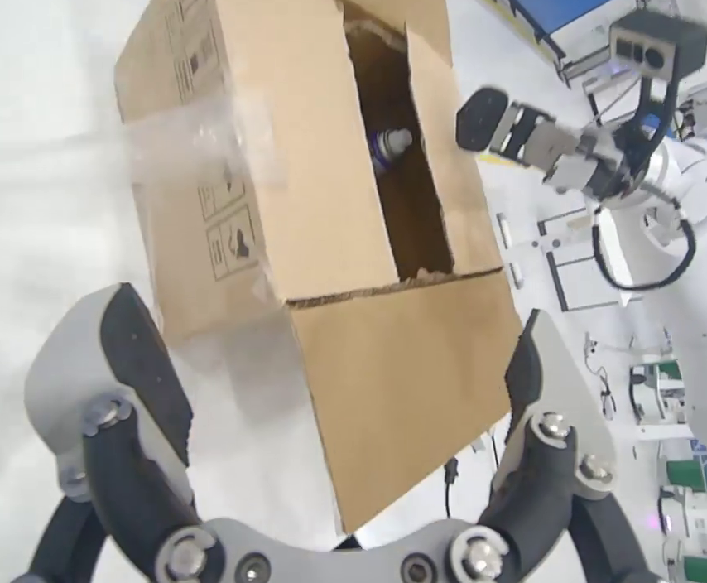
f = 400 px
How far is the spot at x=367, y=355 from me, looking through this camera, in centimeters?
24.6 centimeters
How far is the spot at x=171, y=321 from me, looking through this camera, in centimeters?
30.1 centimeters
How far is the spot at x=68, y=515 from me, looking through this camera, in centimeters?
7.2 centimeters
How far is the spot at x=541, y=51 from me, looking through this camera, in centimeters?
396.3 centimeters
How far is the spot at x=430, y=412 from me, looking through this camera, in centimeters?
28.0 centimeters
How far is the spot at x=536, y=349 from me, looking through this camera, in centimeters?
10.5 centimeters
